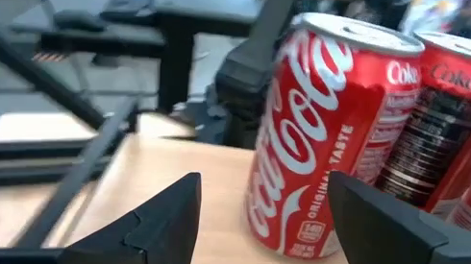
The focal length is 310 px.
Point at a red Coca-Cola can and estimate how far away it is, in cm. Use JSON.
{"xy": [344, 89], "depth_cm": 12.6}
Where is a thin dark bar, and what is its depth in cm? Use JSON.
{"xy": [37, 231], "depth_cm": 12.7}
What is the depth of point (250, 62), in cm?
41.3
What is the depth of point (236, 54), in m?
0.420
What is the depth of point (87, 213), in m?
0.182
